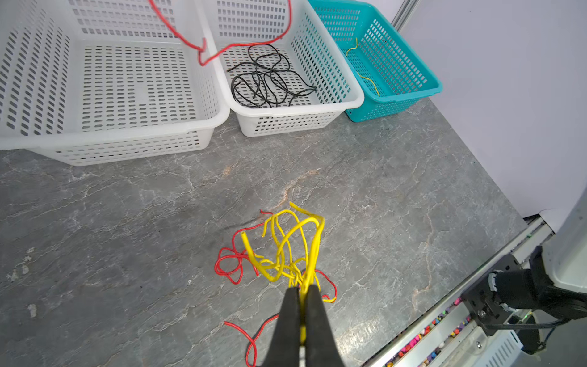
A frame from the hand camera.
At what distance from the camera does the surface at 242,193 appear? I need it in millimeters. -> Approximately 368 millimeters
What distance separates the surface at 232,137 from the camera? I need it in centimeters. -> Approximately 41.3 centimeters
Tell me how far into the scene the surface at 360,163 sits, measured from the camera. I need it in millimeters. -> Approximately 471 millimeters
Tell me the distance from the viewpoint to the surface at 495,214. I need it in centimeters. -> Approximately 51.8 centimeters
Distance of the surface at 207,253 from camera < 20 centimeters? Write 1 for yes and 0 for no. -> 0
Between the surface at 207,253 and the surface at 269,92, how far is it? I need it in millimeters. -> Approximately 341 millimeters
